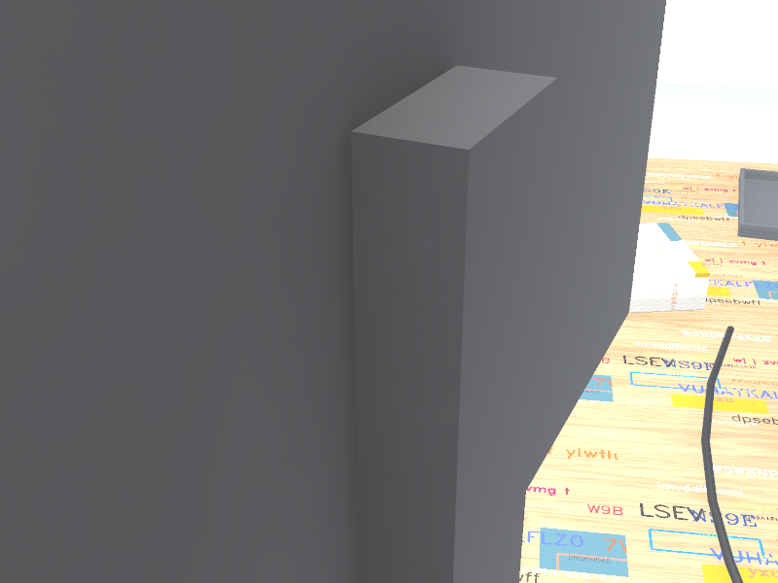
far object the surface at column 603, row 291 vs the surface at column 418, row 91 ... the surface at column 603, row 291
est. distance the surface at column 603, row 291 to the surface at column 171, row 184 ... 340 millimetres
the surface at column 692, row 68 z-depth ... 3462 millimetres
